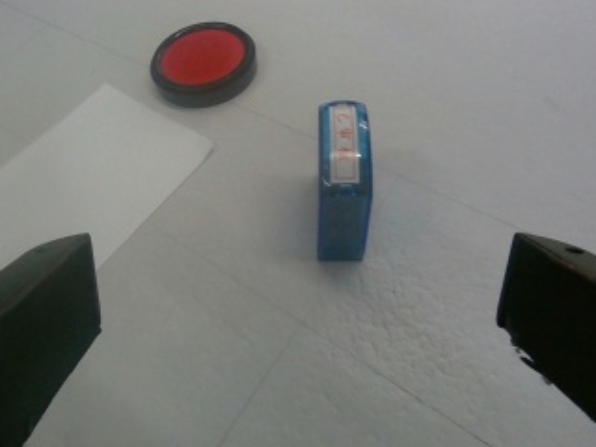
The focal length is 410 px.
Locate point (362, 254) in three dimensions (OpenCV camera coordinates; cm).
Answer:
(2.9, 1.4, 18.7)

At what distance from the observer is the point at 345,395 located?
0.538ft

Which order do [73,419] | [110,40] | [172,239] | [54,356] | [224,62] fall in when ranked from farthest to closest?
1. [110,40]
2. [224,62]
3. [172,239]
4. [73,419]
5. [54,356]

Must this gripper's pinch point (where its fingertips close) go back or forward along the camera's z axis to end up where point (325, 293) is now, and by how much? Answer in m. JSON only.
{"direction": "forward", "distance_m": 0.073}

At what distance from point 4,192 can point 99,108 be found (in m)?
0.078

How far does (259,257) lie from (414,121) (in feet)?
0.382

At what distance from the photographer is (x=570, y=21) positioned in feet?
0.868

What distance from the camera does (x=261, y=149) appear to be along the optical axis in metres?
0.229

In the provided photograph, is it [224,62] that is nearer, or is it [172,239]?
[172,239]

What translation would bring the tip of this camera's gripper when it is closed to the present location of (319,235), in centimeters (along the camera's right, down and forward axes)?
(1.1, -0.1, 6.2)

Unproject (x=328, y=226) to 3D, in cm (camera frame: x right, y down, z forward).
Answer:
(1.2, 0.1, 16.6)

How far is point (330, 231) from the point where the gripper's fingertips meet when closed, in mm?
59

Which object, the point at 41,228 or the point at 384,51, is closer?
the point at 41,228

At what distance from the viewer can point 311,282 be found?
18.8cm

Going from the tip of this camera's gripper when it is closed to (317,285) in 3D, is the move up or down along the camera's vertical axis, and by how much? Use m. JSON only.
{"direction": "down", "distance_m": 0.022}

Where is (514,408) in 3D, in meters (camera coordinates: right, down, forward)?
(0.081, 0.070, 0.159)

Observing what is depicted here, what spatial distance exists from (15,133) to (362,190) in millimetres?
236

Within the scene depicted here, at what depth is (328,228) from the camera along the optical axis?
167 mm

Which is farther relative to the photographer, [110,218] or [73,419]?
[110,218]

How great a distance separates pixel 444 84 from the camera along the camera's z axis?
24.4 cm

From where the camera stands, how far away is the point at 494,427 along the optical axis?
0.513 ft

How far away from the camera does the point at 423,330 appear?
0.574 feet

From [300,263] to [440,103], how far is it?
0.413ft

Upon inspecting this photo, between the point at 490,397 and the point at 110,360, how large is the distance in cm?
15.8

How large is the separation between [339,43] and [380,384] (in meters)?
0.210

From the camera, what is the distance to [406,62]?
25.6cm

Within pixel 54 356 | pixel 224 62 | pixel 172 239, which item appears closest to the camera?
pixel 54 356
